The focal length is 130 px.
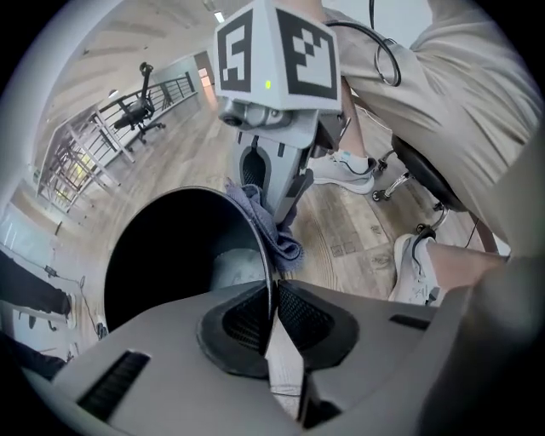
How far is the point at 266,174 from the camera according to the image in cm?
12.0

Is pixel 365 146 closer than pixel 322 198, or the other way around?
pixel 322 198

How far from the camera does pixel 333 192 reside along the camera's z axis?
421mm

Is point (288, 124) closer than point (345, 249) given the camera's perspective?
Yes

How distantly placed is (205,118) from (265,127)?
4.880 ft

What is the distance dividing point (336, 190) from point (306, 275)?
1.013 feet

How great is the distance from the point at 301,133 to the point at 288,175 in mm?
35

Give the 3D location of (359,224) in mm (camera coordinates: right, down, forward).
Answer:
(269, 21, 353)

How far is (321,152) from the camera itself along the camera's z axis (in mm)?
140

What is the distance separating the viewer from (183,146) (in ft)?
2.497

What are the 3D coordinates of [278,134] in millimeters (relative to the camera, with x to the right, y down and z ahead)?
(5, -69, 94)

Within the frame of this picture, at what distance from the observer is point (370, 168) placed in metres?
0.342

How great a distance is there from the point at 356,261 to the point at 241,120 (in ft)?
1.262

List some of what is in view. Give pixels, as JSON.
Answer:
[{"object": "office chair", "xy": [137, 115]}, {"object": "bin", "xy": [258, 248]}]

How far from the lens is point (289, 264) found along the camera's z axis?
0.503 ft

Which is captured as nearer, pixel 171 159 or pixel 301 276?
pixel 301 276

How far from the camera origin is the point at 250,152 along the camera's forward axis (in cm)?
13.0

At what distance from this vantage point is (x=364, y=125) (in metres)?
0.679
